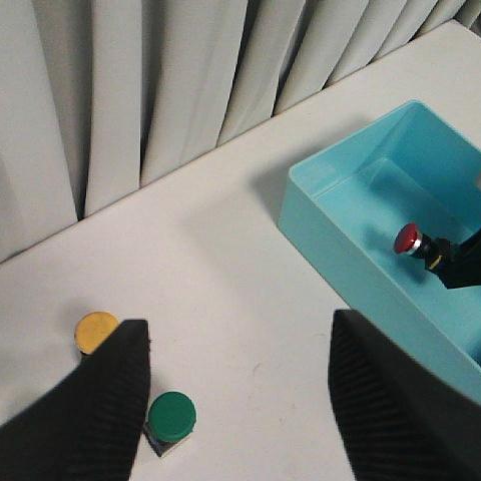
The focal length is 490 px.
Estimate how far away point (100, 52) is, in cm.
36.2
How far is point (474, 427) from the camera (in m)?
0.070
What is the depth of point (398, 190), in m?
0.678
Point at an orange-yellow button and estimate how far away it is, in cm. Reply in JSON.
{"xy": [95, 326], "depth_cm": 42.7}
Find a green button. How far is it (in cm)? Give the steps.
Location: (172, 413)
Endpoints: (155, 400), (188, 433)
Span in pixels = √((188 − 155)² + (433 − 400)²) = 47 px
Physical span ≈ 3.8 cm
Depth = focal length × physical span ÷ span in pixels = 490 × 3.8 ÷ 47 = 39.6 cm
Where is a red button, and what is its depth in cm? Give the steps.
Location: (407, 237)
Endpoints: (397, 253), (415, 225)
Span in pixels = √((415 − 397)² + (253 − 225)²) = 33 px
Physical span ≈ 3.9 cm
Depth = focal length × physical span ÷ span in pixels = 490 × 3.9 ÷ 33 = 57.9 cm
